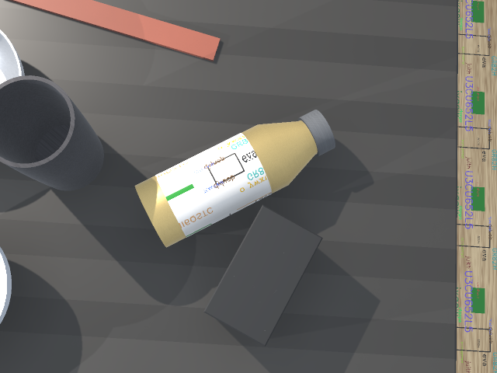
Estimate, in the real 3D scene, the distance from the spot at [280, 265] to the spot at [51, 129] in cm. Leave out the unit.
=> 19.3
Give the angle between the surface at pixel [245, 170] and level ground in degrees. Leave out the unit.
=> 11
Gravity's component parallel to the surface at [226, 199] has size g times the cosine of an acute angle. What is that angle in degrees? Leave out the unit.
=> 49
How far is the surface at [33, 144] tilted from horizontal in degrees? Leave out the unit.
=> 87
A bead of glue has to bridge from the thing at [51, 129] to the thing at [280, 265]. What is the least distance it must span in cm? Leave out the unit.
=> 11.3
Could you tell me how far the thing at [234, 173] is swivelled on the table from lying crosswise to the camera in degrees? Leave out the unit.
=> 27
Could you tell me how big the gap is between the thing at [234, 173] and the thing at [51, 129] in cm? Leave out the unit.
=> 3.2
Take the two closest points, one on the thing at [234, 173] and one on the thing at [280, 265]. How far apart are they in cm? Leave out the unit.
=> 0.6
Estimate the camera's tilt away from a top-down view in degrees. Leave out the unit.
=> 10
